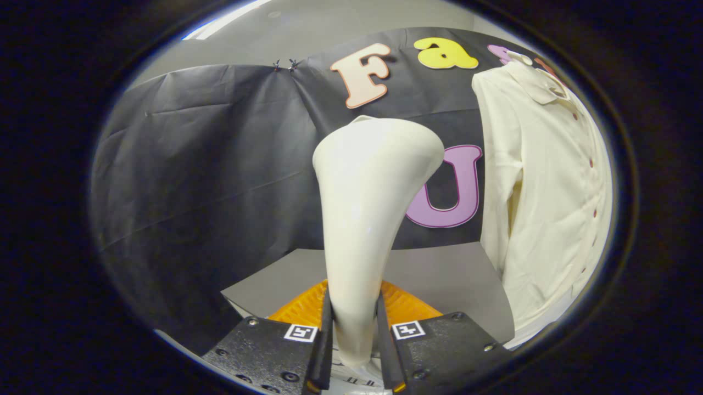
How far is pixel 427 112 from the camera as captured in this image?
476mm

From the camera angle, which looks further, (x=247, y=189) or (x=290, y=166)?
(x=290, y=166)

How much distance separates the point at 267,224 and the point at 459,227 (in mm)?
650

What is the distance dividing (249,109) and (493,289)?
2.886 ft

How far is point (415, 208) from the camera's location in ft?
1.967

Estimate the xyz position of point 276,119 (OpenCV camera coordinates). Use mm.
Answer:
(-299, -368, 563)

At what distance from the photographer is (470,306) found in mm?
165

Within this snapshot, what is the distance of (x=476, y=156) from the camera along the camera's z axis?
1.459 ft

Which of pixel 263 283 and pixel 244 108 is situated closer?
pixel 263 283

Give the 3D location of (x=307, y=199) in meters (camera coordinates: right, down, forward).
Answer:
(-0.161, -0.018, 0.591)

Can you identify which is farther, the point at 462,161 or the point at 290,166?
the point at 290,166

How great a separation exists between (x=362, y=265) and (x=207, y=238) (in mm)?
566

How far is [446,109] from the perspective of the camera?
0.445 metres

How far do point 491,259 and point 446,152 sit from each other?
0.393 meters

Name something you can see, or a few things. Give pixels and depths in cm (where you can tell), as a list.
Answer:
- white garment steamer (368, 219)
- cream long-sleeved shirt (549, 203)
- grey tabletop (445, 277): 25.7 cm

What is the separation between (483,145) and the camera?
0.429 meters

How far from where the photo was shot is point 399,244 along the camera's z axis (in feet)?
2.160

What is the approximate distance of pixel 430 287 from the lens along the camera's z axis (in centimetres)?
24.1
